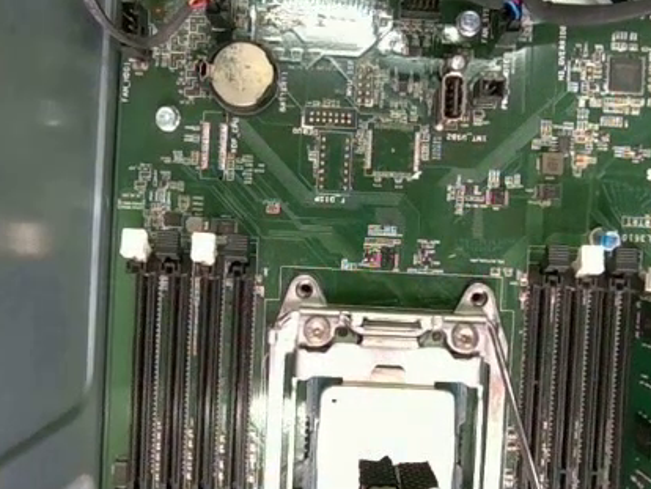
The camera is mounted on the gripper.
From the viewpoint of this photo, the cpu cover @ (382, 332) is 193 mm away.
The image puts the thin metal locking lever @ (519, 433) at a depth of 196 mm.
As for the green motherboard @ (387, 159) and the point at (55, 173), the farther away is the green motherboard @ (387, 159).
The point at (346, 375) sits 193 mm from the camera.
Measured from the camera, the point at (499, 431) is 197 mm away.
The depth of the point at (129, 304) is 202 mm.
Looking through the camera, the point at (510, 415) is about 197 mm away.
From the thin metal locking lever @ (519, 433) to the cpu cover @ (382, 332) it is 55 mm.
